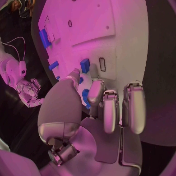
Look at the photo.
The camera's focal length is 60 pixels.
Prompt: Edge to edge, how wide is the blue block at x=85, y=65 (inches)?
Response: 0.8 in

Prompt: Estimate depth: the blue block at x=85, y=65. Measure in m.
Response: 0.133 m

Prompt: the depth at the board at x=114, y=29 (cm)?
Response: 7.9 cm

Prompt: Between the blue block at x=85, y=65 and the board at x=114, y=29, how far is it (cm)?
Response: 8.1 cm

